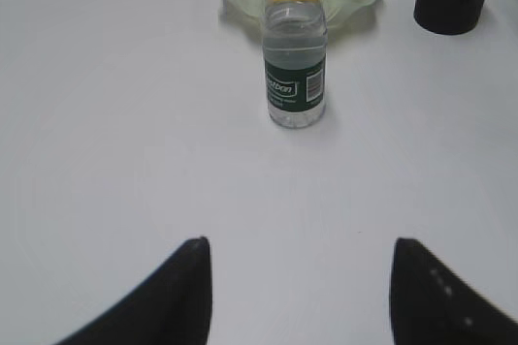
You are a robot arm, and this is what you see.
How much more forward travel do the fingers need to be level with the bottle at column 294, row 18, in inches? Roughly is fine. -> 12 in
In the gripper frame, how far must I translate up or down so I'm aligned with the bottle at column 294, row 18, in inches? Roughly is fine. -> up 1 in
